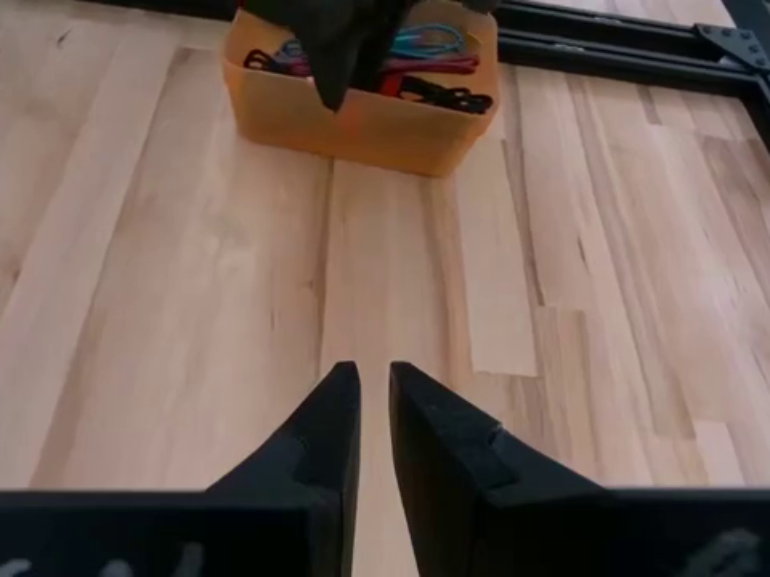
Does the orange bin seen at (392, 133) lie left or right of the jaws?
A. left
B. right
B.
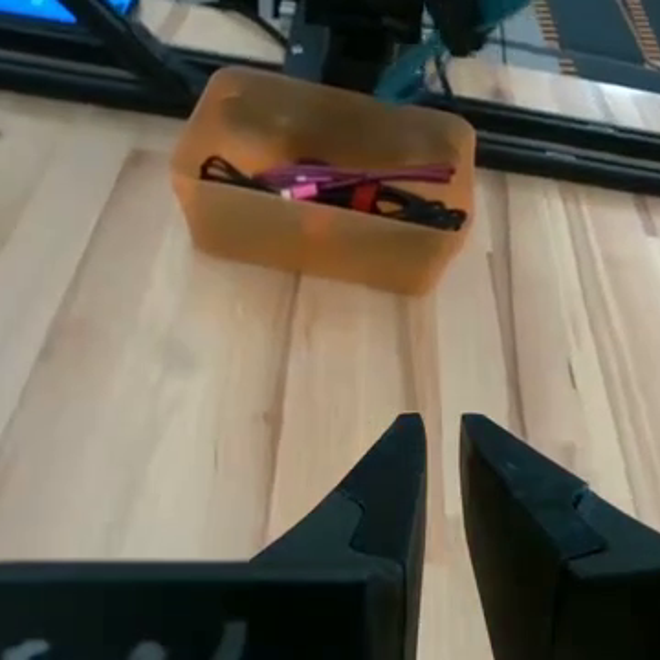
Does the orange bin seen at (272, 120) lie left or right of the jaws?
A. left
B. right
A.
